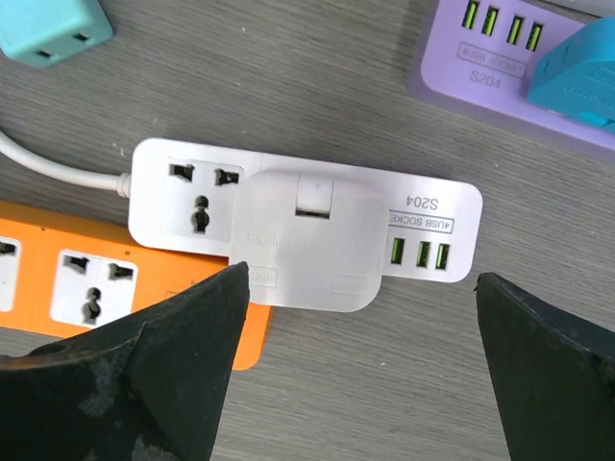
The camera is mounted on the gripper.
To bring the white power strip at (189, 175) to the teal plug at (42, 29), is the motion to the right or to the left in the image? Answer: Left
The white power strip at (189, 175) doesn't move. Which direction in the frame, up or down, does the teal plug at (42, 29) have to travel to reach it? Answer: Down
